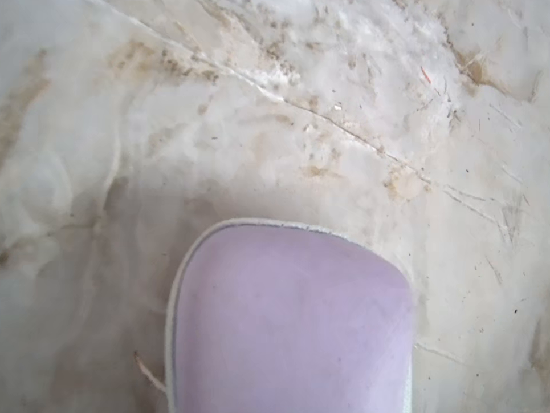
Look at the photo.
Not the pixel distance, the real one: how far is pixel (272, 343) from the lilac sleeve at (291, 347)? Looks like 0.2 inches.
Compute the depth of the lilac sleeve at (291, 347) in camera coordinates. Around 3.1 inches.
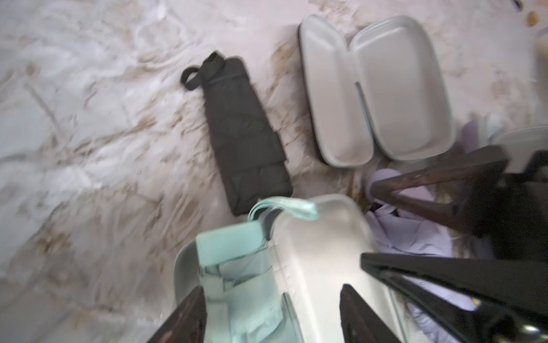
Not the pixel distance, the real one: how far is pixel (50, 325) from the mint green umbrella at (238, 274)? Looks like 6.3 inches.
Compute the depth of pixel (139, 276) in camera coordinates. Around 7.1 inches.
